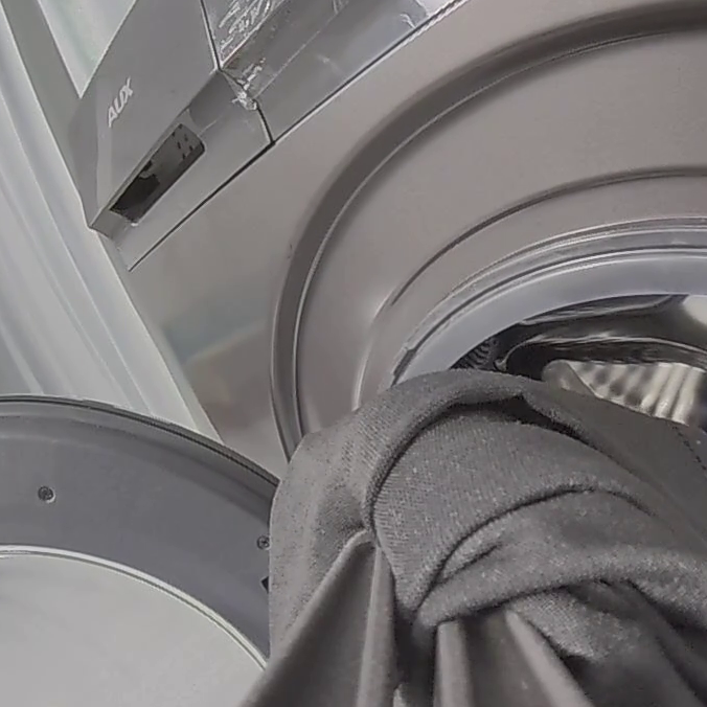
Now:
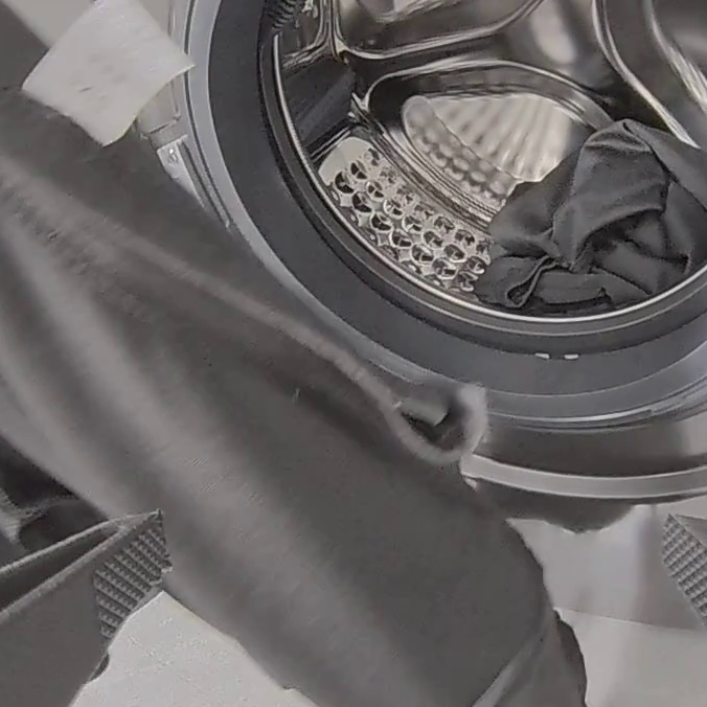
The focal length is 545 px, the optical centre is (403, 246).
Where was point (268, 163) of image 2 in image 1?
hidden
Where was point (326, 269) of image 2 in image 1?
hidden
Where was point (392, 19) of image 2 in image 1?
hidden
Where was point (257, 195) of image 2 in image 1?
hidden
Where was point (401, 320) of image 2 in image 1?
hidden
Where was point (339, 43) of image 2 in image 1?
hidden
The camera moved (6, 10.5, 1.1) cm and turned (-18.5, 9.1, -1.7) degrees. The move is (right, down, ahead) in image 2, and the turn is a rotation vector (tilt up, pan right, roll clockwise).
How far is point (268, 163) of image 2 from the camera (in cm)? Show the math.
Same point in image 1: hidden, so can't triangulate
Depth ≈ 35.4 cm
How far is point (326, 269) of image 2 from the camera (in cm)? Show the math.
Same point in image 1: hidden, so can't triangulate
Depth ≈ 37.5 cm
